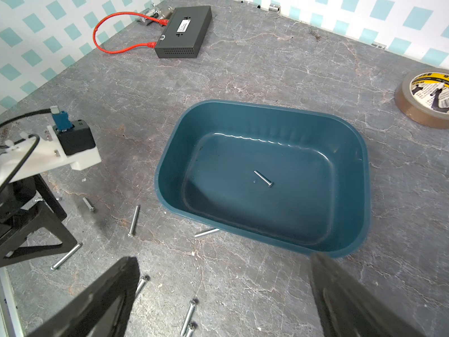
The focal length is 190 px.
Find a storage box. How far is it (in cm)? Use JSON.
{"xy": [337, 163], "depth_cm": 27.0}
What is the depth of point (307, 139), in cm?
29.1
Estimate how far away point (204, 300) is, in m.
0.23
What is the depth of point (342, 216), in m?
0.23
